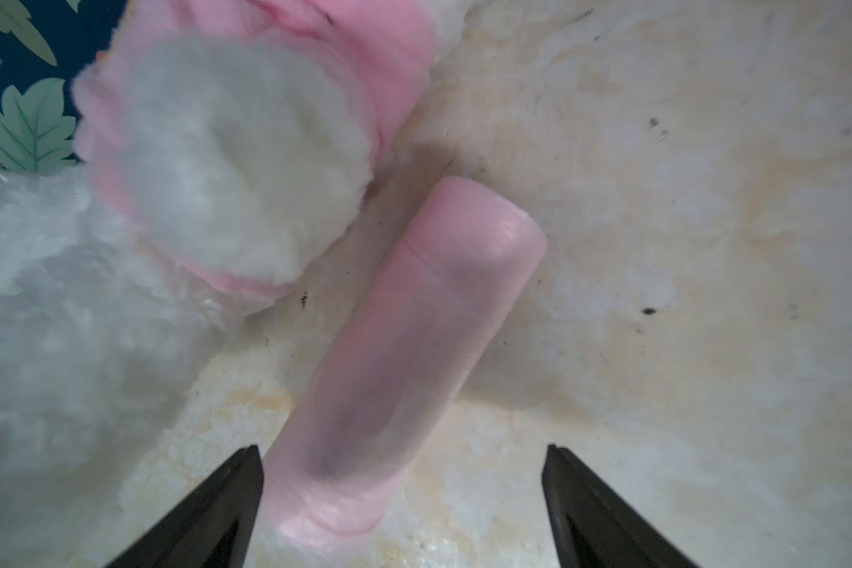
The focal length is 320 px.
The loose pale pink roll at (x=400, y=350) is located 0.037 m from the end effector's fingertips.
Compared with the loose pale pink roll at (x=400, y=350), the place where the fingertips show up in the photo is lower.
